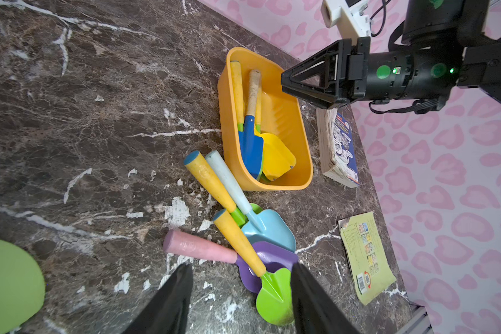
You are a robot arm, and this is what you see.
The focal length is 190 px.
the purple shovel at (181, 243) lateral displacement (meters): 0.072 to the left
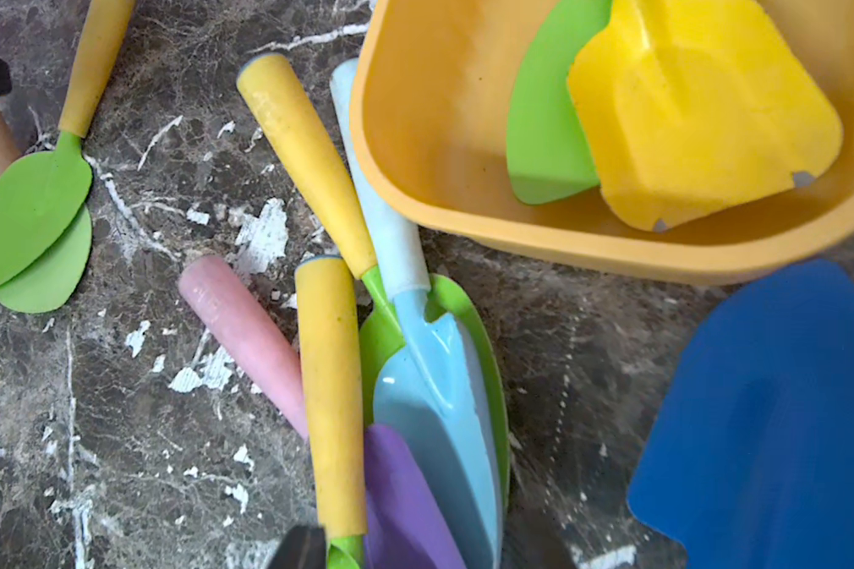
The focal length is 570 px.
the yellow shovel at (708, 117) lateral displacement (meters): 0.102 to the right
